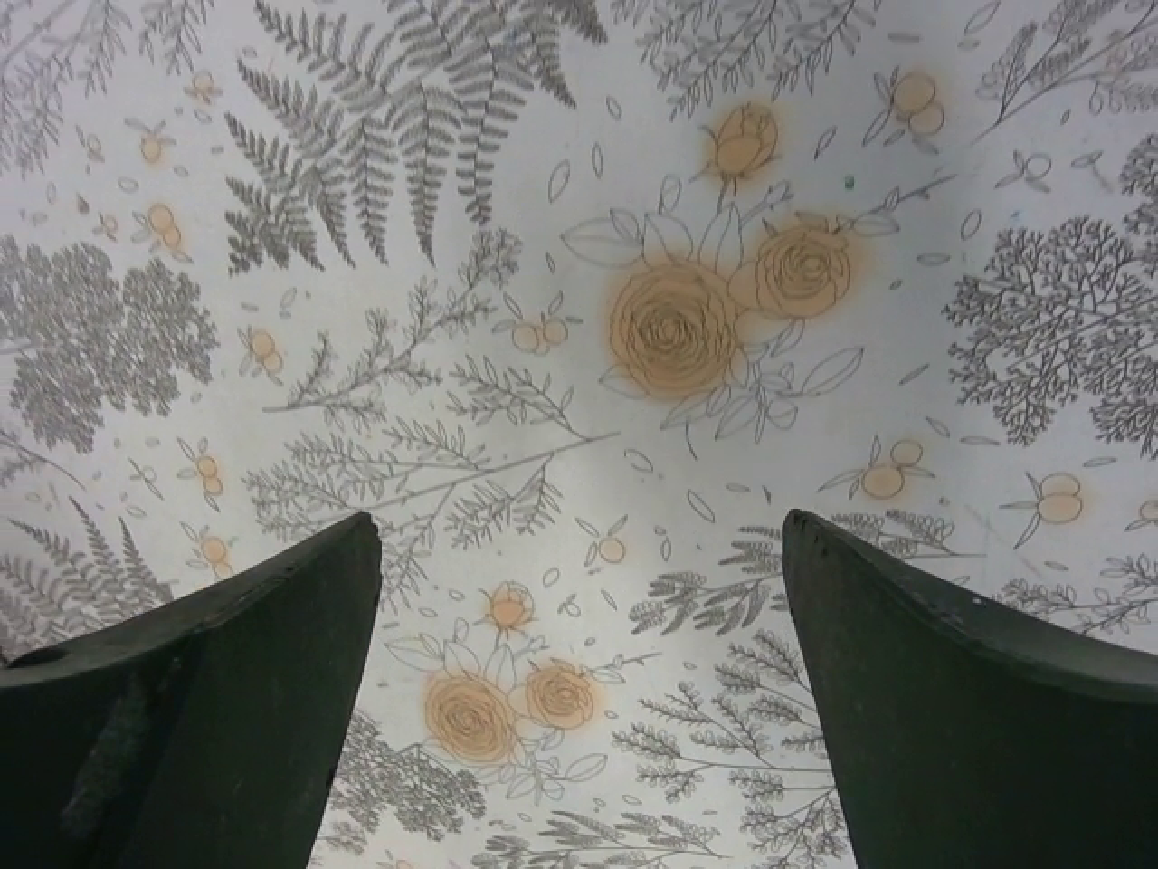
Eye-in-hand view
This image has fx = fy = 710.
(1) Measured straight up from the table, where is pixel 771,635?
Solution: 0.0 cm
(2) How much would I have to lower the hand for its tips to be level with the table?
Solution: 8.5 cm
